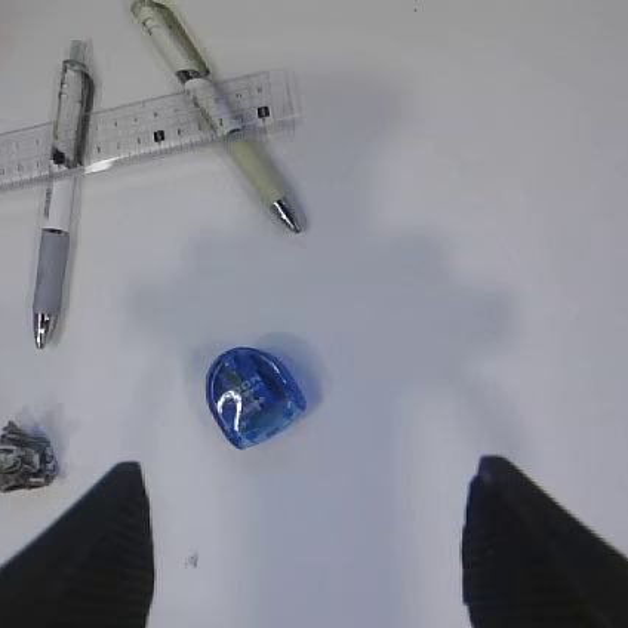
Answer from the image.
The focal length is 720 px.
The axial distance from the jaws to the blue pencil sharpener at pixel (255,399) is 165mm.
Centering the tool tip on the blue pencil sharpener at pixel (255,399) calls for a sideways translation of 17mm to the left.
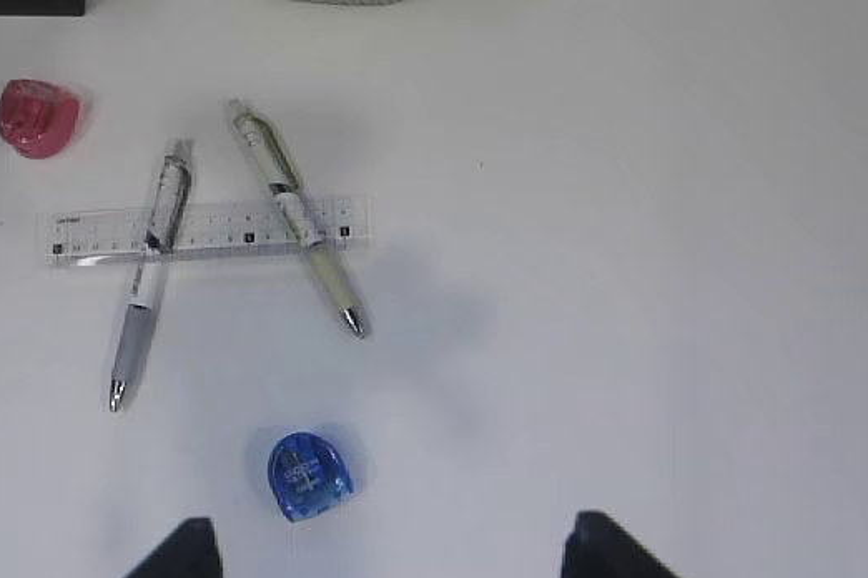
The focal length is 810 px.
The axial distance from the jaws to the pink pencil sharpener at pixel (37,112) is 356mm.
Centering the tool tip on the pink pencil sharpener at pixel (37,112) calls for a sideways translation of 177mm to the left.
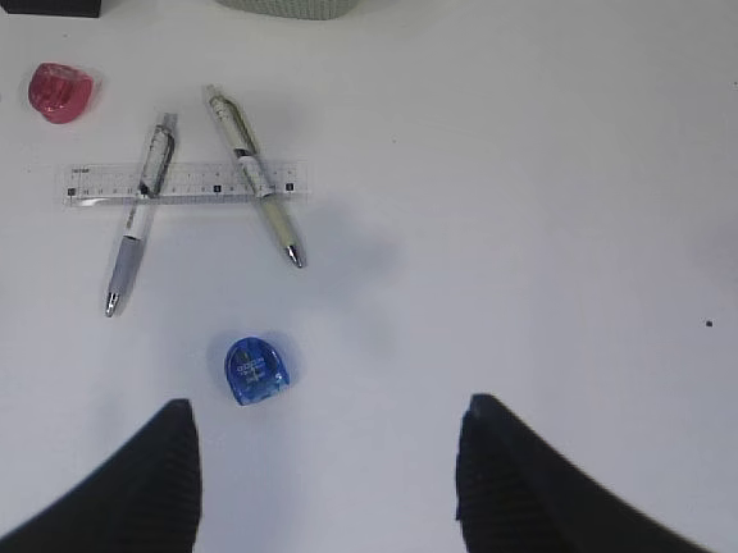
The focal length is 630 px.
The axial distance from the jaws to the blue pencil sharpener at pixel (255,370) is 241mm.
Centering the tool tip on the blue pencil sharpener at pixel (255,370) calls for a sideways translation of 39mm to the left.
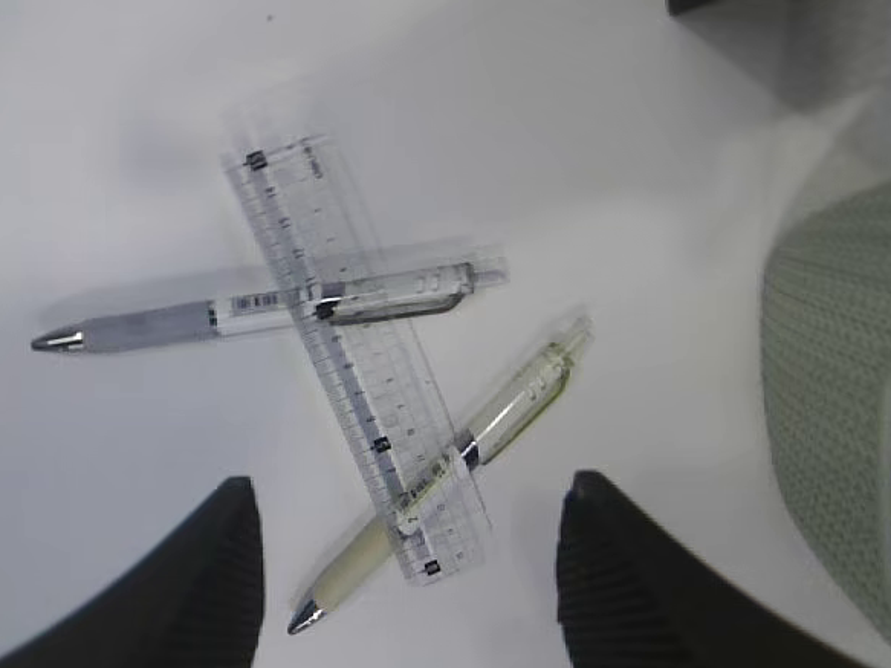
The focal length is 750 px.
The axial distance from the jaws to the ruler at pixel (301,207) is 136mm.
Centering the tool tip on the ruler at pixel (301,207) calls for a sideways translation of 31mm to the left.
